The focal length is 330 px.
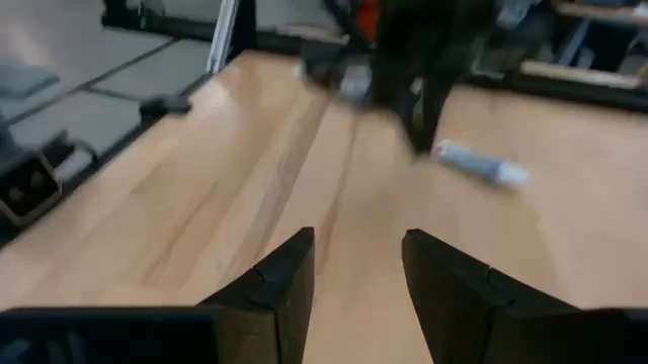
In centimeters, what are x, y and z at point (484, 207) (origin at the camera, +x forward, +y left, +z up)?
(31.9, -15.2, -2.2)

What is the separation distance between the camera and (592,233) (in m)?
0.304

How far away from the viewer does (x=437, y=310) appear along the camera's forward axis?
81mm

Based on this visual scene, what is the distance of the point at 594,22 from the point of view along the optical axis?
1769 millimetres

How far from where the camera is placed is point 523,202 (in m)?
0.329

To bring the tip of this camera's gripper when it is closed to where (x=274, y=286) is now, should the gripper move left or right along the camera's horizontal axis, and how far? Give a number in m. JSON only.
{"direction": "left", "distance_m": 0.021}

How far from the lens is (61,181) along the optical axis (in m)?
0.277

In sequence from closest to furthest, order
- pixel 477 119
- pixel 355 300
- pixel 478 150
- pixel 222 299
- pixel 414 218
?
pixel 222 299 → pixel 355 300 → pixel 414 218 → pixel 478 150 → pixel 477 119

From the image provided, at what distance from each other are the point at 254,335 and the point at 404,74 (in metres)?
0.236

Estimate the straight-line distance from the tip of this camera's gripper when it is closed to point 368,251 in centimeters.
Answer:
16.3

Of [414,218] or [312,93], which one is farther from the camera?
[312,93]

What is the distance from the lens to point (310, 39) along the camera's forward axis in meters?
0.576

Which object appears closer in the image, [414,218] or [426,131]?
[426,131]

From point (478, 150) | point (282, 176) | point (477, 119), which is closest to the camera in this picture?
point (282, 176)

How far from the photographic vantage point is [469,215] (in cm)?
30.9

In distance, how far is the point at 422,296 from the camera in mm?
89

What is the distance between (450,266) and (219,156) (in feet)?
1.008

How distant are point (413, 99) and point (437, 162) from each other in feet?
0.449

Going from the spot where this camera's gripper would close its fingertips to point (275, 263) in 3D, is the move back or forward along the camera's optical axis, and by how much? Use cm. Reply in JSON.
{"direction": "back", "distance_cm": 3.0}

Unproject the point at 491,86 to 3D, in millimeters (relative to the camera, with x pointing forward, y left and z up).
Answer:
(537, -267, 161)

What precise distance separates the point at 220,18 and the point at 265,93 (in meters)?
0.160

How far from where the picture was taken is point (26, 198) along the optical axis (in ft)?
0.814

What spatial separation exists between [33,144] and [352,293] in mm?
272

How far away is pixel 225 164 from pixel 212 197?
0.163 ft

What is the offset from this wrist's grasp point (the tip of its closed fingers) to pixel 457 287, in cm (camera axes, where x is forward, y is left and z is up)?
(-3.8, -1.7, -0.3)

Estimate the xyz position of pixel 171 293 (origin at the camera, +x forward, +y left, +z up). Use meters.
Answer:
(0.224, 0.105, -0.074)
